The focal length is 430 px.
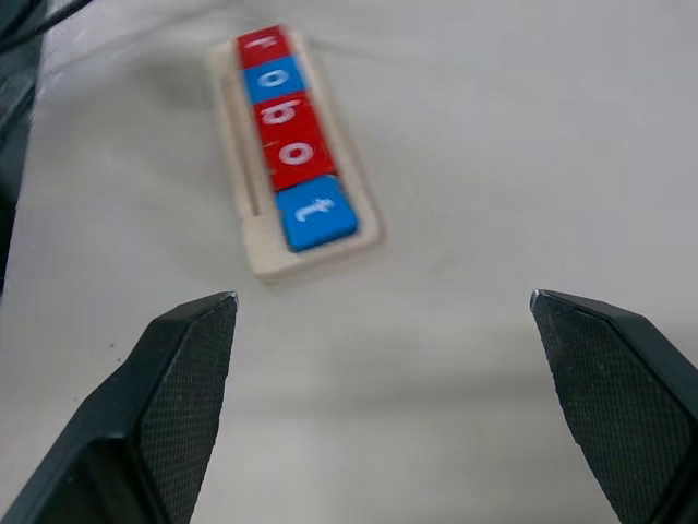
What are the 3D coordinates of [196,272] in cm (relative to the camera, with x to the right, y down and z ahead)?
(-7.0, 0.5, 20.3)

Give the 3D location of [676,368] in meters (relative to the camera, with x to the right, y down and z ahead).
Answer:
(0.050, 0.016, 0.064)

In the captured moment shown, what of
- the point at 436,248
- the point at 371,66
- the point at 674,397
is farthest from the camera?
the point at 371,66

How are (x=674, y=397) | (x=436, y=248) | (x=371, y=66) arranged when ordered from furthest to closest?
1. (x=371, y=66)
2. (x=436, y=248)
3. (x=674, y=397)

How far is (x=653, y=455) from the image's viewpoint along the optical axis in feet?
0.21

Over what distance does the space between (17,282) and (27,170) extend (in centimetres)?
7.7

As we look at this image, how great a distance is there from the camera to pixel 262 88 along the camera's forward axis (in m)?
0.25

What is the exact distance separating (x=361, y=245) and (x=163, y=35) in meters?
0.22

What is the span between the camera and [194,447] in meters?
0.07

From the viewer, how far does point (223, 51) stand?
0.27m

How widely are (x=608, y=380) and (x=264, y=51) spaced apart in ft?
0.84

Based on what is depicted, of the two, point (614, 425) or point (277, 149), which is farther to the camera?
point (277, 149)

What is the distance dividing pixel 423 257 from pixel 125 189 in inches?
6.45

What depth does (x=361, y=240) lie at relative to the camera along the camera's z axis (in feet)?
0.65

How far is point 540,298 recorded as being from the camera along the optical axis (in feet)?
0.31

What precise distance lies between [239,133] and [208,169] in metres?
0.03

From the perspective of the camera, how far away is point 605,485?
75 millimetres

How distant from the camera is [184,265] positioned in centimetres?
20.6

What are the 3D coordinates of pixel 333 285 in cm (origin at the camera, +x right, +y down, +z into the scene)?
(-0.5, 1.0, 19.2)

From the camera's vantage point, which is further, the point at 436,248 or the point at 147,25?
the point at 147,25

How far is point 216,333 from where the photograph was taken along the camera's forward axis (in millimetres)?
85

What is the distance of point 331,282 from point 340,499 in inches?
3.40
